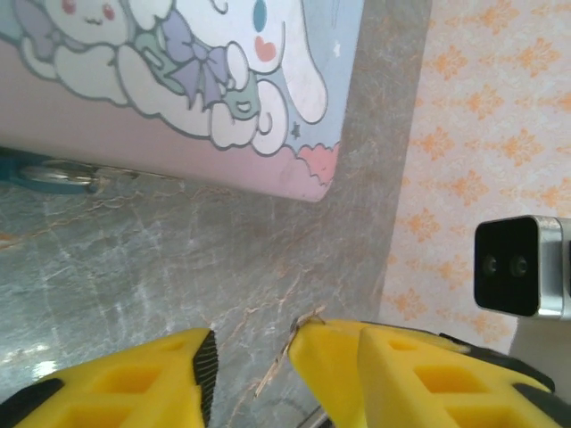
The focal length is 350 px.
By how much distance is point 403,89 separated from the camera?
0.50m

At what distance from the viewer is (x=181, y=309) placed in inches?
7.50

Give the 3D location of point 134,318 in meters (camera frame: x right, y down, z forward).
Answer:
(-0.069, 0.049, 0.165)

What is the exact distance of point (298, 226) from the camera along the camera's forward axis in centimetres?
28.9

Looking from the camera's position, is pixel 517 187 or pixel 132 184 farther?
pixel 517 187

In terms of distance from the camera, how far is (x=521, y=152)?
0.54 meters

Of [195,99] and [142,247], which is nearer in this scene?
[195,99]

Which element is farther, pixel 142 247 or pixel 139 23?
pixel 142 247

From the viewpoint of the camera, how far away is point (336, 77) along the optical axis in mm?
136

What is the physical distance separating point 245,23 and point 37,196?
9.3 cm

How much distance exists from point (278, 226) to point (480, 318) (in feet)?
1.53

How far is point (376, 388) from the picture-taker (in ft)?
0.25

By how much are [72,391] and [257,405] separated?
0.25 m

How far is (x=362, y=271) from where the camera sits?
46.3 centimetres

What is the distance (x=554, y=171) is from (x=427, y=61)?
277 millimetres

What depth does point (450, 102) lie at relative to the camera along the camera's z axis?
60.0cm

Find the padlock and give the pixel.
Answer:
(45, 174)

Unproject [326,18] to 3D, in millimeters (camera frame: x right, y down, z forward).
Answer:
(16, -69, 122)
